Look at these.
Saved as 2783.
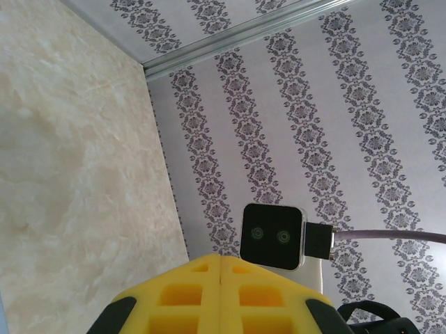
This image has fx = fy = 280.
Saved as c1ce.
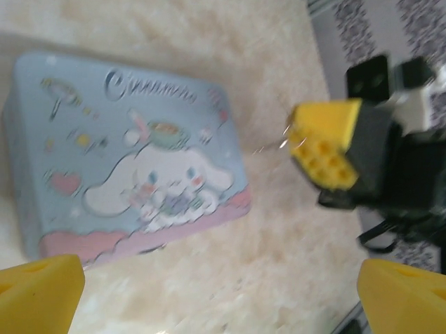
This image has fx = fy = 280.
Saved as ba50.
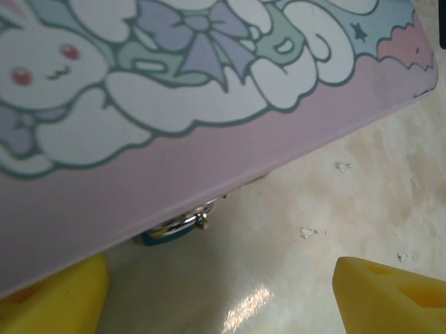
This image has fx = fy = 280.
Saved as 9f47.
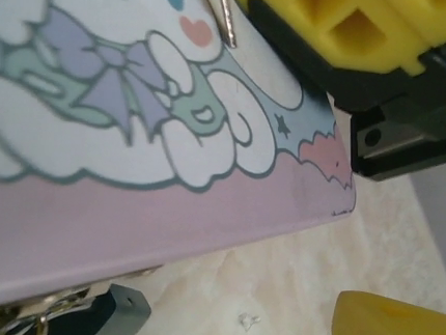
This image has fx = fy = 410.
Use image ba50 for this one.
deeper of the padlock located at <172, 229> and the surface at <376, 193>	The surface at <376, 193>.
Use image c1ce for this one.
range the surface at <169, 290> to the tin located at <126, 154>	15.3 centimeters.
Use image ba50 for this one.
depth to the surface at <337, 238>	15.4 centimeters.
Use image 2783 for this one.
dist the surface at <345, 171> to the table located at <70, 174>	55.4 centimeters.
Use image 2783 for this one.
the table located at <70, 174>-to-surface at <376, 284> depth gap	24.5 centimeters.
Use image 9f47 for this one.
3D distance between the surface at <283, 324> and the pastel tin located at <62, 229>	18.8 centimeters.
